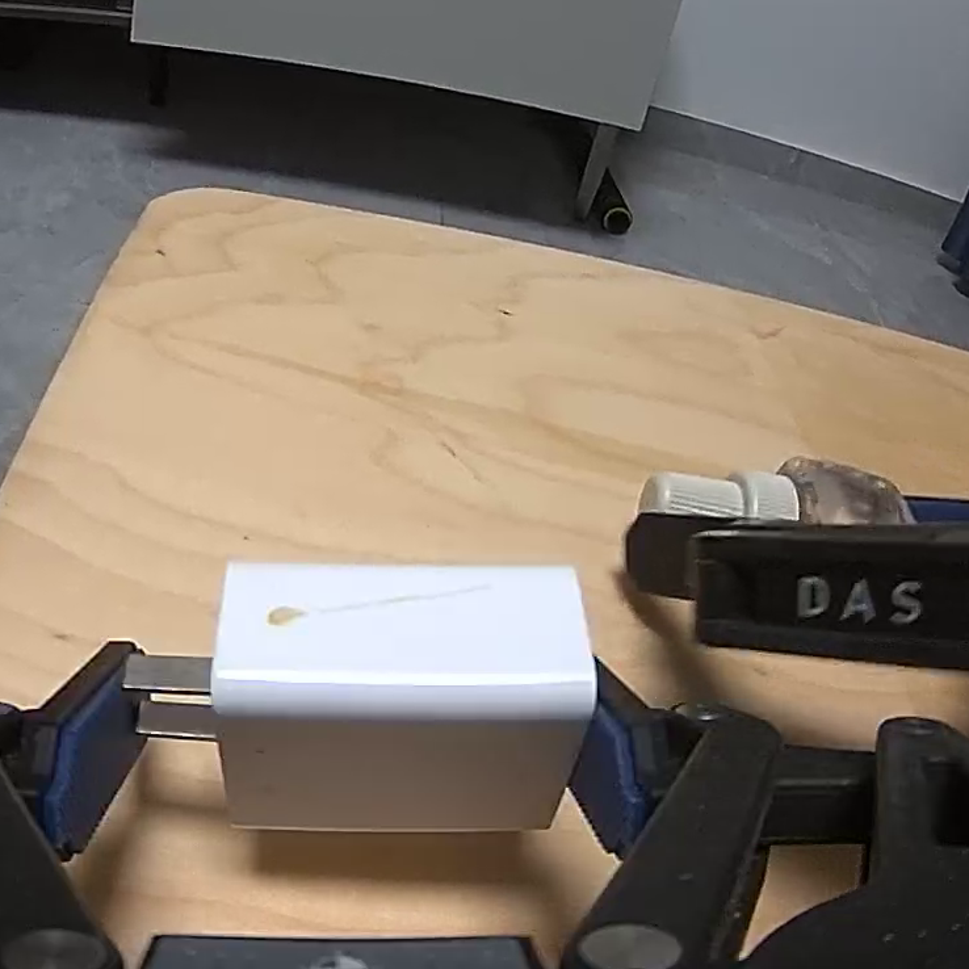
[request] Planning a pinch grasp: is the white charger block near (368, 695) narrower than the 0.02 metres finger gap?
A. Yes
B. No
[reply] B
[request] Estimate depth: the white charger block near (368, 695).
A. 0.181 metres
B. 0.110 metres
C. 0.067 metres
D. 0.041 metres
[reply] B
